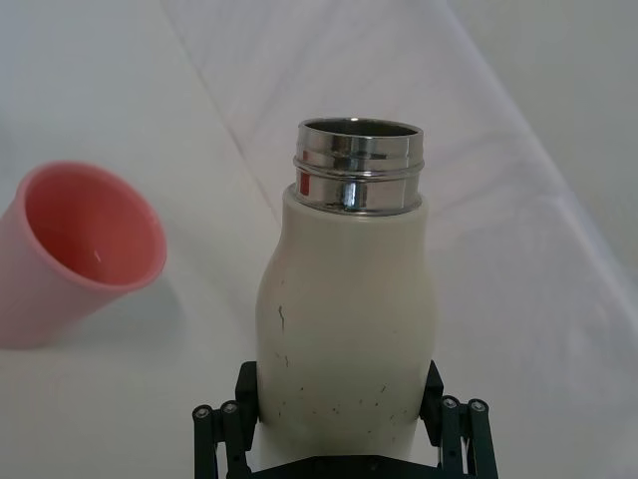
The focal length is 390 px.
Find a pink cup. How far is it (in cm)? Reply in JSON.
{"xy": [83, 241], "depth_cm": 20.8}
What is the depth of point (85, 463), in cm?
19.5
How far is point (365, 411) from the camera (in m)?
0.131
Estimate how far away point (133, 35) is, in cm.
45.6
